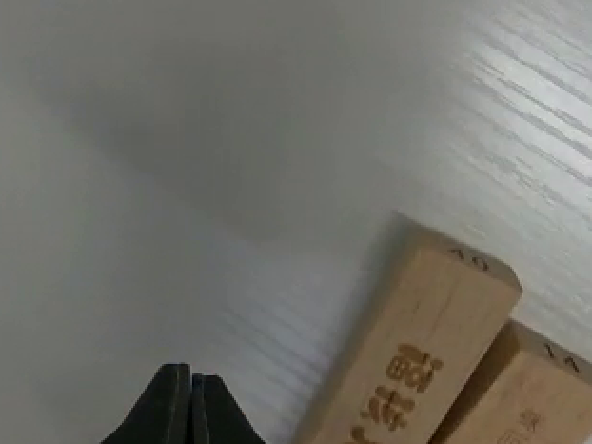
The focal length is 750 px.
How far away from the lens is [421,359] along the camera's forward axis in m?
0.171

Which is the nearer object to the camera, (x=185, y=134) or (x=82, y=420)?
(x=185, y=134)

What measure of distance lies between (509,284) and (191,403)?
0.260 feet

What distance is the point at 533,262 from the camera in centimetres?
17.4

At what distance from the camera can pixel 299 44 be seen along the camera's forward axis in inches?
6.57

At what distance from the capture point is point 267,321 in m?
0.185

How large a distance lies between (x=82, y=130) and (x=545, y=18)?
0.340 ft

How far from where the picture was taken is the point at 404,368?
17.2 centimetres

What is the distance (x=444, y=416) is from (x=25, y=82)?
0.411 ft

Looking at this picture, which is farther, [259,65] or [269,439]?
[269,439]

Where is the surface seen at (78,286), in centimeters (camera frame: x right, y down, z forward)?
(-5.6, 1.7, 18.9)

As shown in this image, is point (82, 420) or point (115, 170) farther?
point (82, 420)

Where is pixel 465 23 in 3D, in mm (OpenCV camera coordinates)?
(34, -40, 163)

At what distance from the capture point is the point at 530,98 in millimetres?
165

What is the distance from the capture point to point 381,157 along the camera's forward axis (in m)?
0.172

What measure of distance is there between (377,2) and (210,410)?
3.71 inches

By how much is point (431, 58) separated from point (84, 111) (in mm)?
79

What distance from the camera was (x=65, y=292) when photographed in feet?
0.621

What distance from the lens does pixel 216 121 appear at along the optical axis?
17.3 centimetres

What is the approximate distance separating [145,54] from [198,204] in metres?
0.037

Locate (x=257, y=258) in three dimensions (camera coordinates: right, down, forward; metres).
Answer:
(-0.010, 0.009, 0.181)
